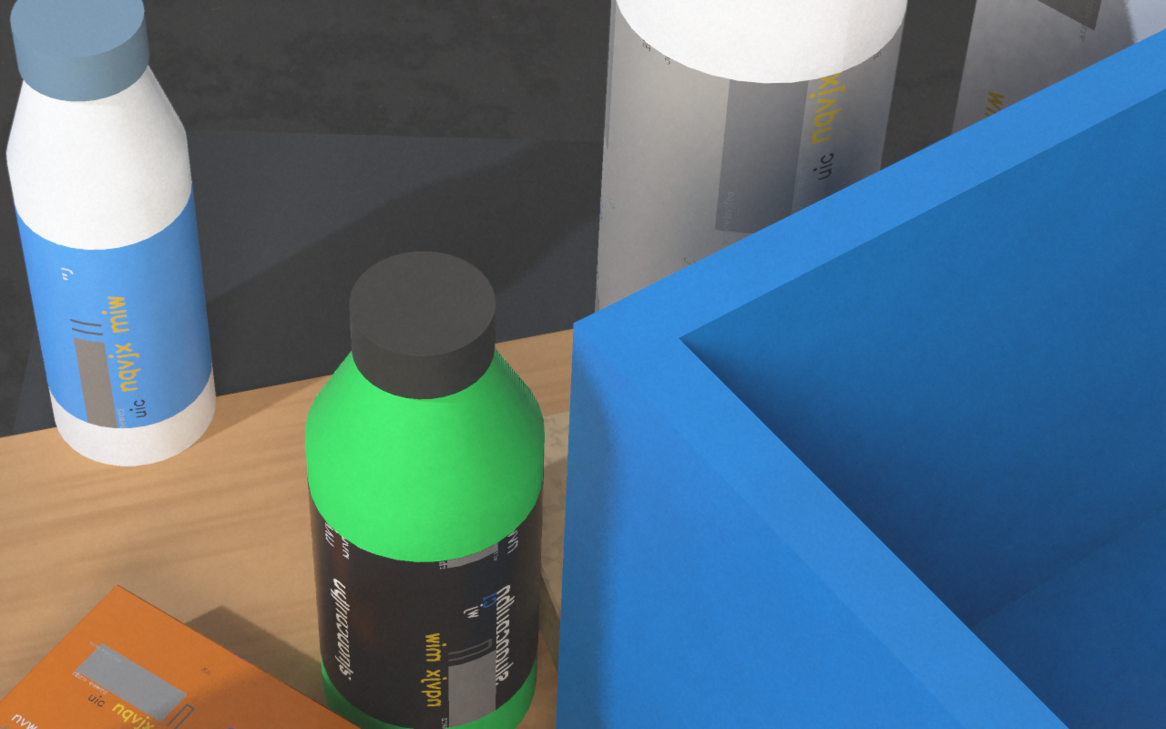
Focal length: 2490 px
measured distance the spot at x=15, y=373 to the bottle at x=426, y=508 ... 112.8 cm
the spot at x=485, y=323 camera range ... 50.8 cm
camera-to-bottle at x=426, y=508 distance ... 52.2 cm
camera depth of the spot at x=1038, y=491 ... 59.2 cm
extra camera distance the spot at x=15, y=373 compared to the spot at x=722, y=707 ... 112.8 cm
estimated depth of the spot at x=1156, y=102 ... 50.6 cm
